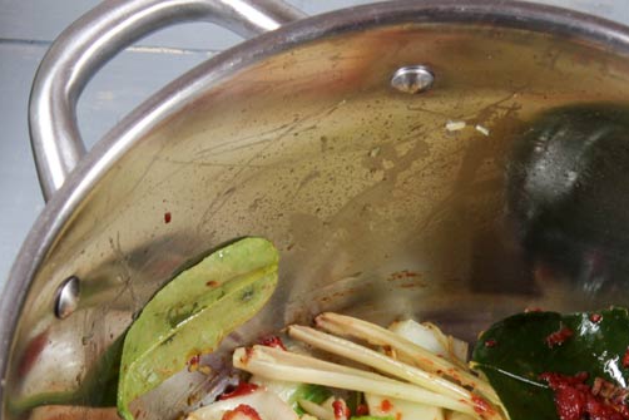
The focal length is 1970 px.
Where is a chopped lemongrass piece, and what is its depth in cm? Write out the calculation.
Pixel: (335, 376)
Opposite edges: (234, 354), (470, 406)
Apparent size = √((470 - 234)² + (406 - 354)²) = 242 px
Real size ≈ 6.4 cm
Distance from the camera = focal length · real size / apparent size = 1970 · 6.4 / 242 = 52.1 cm
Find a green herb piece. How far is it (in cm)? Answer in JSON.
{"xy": [607, 361], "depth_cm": 52.3}
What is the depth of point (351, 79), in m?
0.480
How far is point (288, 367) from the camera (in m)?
0.524
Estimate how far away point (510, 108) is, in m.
0.496
